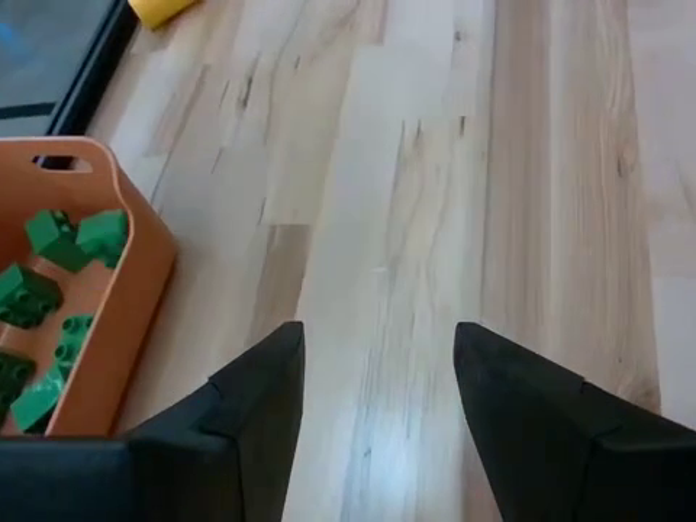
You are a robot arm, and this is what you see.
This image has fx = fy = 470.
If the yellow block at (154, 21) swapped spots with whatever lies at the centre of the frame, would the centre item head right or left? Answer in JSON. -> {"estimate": "left"}
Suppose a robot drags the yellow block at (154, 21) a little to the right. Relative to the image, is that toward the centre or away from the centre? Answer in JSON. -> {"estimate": "toward the centre"}
